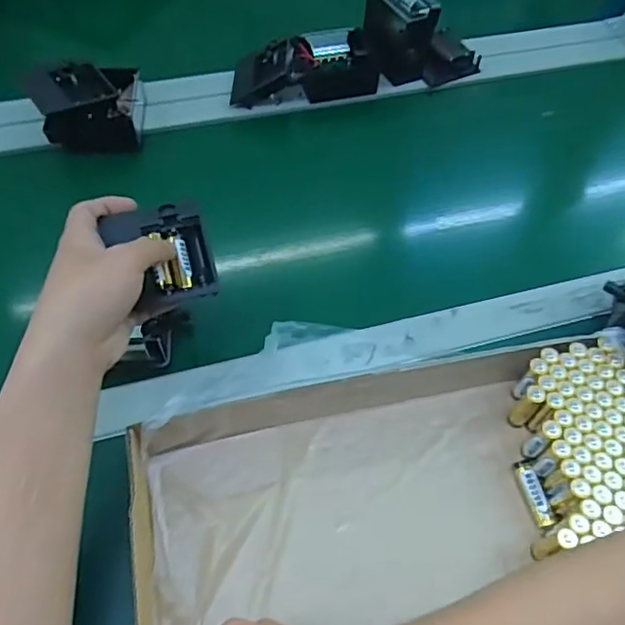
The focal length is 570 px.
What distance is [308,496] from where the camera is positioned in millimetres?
417

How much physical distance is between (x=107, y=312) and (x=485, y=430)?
30.1cm

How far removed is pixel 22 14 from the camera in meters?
0.833

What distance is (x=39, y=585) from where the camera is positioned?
12.56 inches

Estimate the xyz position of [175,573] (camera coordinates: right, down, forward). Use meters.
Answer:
(-0.093, 0.177, 0.384)

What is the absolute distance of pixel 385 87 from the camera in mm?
686

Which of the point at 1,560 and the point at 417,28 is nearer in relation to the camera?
the point at 1,560

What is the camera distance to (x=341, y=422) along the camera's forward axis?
1.457 ft

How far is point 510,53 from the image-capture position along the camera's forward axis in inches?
29.92

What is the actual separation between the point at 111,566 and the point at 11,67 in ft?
2.676

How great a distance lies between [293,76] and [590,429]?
50.8 cm

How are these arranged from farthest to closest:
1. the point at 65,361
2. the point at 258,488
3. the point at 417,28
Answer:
the point at 417,28 → the point at 258,488 → the point at 65,361

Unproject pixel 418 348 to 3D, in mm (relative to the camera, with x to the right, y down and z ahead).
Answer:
(93, 32, 496)

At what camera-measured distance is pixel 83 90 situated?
23.30 inches

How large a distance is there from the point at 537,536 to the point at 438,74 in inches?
21.74

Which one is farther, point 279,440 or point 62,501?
point 279,440

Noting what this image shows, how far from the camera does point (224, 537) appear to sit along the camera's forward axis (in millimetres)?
400

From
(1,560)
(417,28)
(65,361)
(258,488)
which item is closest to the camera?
(1,560)

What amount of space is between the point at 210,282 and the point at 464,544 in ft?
0.884

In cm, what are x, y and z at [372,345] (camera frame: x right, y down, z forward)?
(5.3, 2.9, 49.7)

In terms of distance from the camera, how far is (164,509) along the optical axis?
40.8 cm

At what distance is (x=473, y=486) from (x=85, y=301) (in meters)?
0.309

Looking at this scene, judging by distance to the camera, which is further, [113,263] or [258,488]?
[258,488]
